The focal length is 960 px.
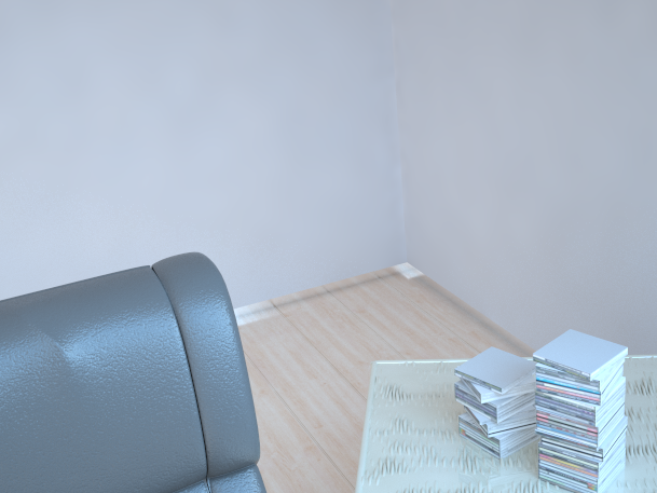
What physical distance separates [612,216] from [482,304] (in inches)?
36.9

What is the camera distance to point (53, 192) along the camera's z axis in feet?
11.5

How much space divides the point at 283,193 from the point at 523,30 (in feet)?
4.11

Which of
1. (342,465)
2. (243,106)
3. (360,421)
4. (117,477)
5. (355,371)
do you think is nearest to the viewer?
(117,477)

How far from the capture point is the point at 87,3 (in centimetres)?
335

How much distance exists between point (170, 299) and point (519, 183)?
2207 millimetres

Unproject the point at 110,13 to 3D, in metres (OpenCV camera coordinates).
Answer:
(-0.78, -0.83, 3.40)

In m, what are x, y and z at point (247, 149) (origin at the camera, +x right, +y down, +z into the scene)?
(-0.32, -0.38, 3.78)

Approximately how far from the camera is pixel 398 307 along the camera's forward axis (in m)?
3.94

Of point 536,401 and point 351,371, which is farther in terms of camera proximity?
point 351,371

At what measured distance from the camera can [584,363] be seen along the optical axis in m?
1.86

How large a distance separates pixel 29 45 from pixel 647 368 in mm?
2286

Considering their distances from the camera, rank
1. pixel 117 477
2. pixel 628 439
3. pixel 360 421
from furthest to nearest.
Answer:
pixel 360 421 → pixel 628 439 → pixel 117 477

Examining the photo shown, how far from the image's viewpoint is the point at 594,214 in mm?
2937

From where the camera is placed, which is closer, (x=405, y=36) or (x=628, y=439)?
(x=628, y=439)

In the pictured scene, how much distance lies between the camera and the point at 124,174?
3601mm

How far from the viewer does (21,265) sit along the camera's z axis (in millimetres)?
3548

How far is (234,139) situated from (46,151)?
0.72 m

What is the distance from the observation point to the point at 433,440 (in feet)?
7.11

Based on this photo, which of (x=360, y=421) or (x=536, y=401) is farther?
(x=360, y=421)

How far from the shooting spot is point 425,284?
4.12 meters

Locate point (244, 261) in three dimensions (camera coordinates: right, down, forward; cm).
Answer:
(-35, 6, 393)

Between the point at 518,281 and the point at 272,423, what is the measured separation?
3.31 feet
